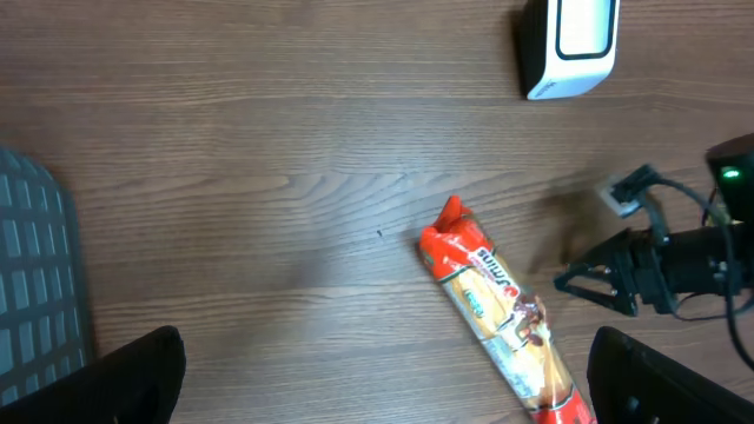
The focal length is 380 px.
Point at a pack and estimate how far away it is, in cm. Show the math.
Location: (501, 312)
Endpoints: (478, 340), (538, 299)
Size in the image = √((538 - 478)² + (340 - 299)²) = 73 px
Physical size ≈ 7.8 cm
Depth = focal length × physical size / size in the image = 380 × 7.8 / 73 = 40.6 cm
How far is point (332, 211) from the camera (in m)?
0.428
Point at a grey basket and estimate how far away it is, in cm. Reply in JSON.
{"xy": [34, 283], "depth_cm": 27.8}
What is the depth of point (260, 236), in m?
0.412
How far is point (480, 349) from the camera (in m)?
0.447
